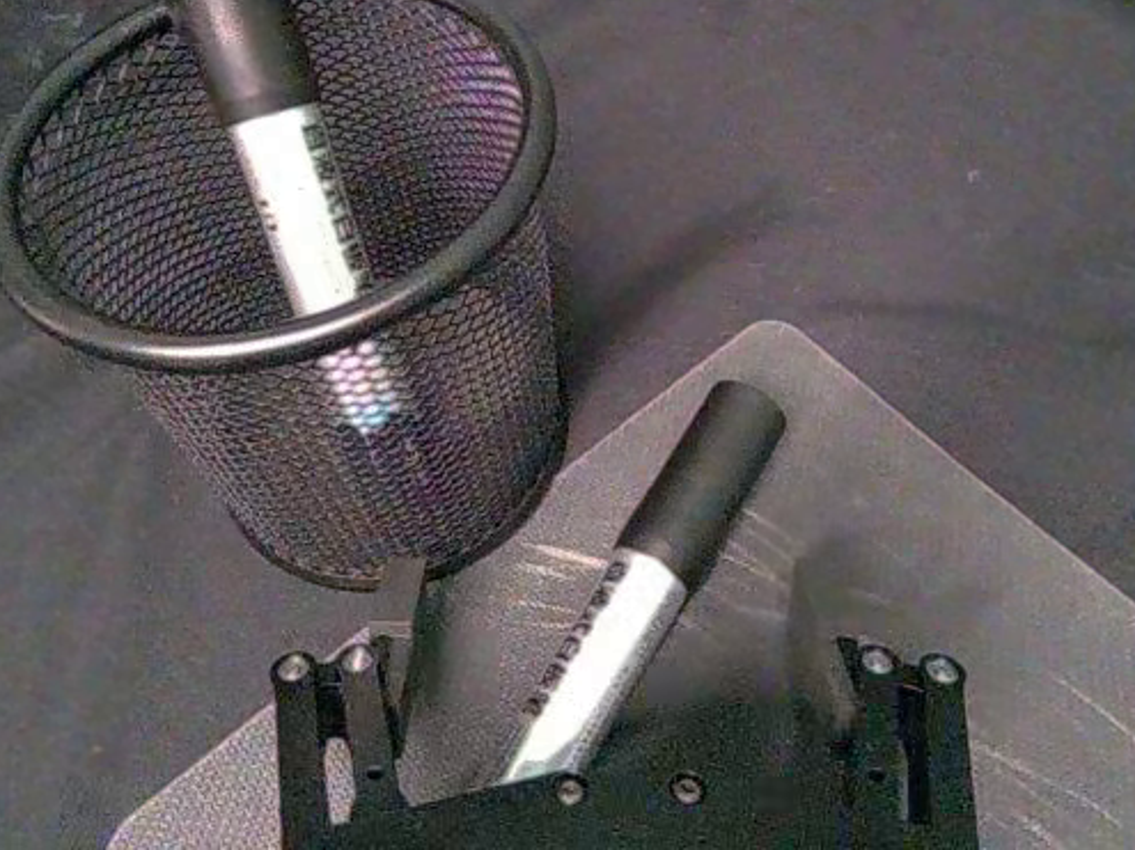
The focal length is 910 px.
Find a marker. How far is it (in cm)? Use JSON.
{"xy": [650, 564], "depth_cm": 17.8}
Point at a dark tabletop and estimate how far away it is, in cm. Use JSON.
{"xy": [872, 97], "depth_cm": 27.9}
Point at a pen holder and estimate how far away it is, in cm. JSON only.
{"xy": [413, 436], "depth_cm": 14.9}
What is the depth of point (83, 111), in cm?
15.1
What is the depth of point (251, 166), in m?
0.156
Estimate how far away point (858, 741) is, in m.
0.124
